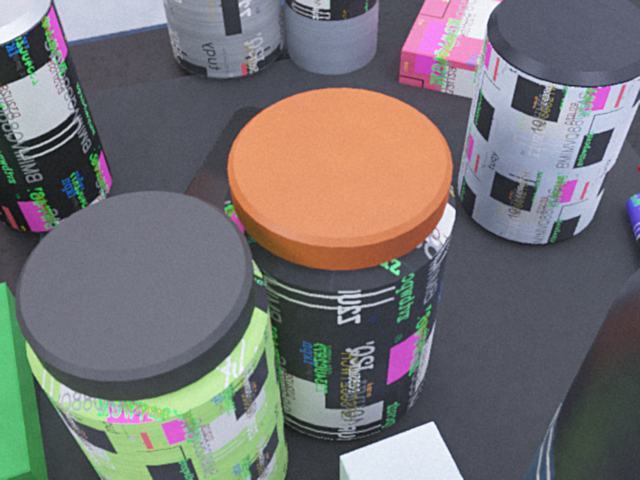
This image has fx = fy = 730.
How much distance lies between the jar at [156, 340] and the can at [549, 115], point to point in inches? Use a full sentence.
In the real scene, the jar at [156, 340] and the can at [549, 115] are separated by 8.0 inches, point to point.

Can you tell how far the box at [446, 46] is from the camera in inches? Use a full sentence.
Relative to the camera, the box at [446, 46] sits at a depth of 17.7 inches.

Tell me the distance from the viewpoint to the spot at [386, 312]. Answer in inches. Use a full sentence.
The spot at [386, 312] has a depth from the camera of 9.5 inches.

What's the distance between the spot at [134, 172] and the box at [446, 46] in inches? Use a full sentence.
The Euclidean distance from the spot at [134, 172] to the box at [446, 46] measures 8.0 inches.

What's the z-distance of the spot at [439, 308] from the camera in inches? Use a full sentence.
From where the picture was taken, the spot at [439, 308] is about 14.1 inches away.

